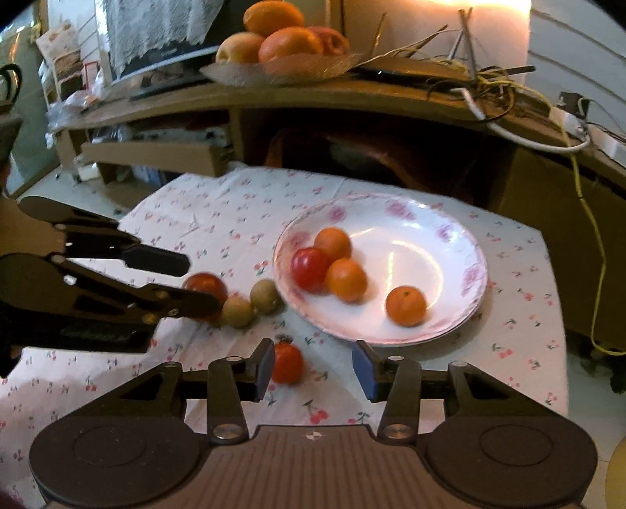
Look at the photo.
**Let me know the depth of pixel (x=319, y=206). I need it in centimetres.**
29.2 cm

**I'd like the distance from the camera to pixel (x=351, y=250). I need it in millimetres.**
252 mm

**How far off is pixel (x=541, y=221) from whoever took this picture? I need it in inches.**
11.4 in

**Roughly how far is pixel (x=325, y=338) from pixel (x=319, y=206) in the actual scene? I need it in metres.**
0.138 m

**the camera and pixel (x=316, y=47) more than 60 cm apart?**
no

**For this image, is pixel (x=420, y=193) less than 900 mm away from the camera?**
yes

